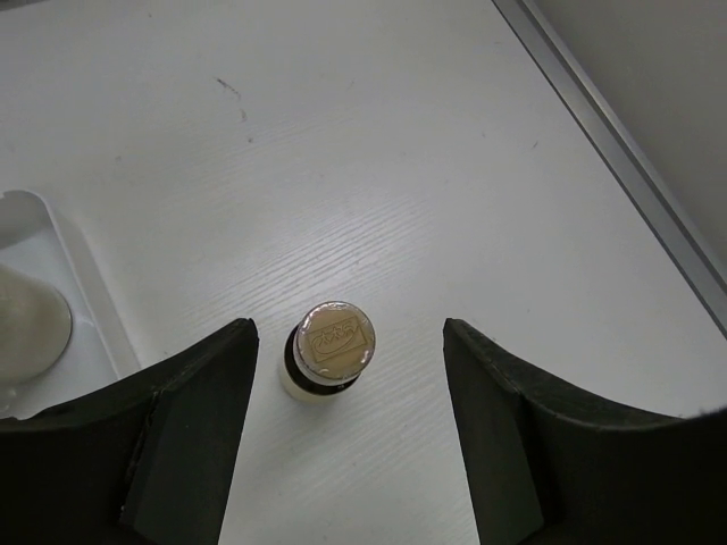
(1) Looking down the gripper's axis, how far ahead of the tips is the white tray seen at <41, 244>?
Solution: Around 116 mm
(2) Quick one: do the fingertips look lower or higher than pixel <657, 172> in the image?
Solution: Lower
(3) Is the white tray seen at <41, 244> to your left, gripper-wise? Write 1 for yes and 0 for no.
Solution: 1
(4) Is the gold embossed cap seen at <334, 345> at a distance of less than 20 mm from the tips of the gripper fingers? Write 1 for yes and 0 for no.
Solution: 1
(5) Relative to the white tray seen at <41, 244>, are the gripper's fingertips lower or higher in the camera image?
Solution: Lower
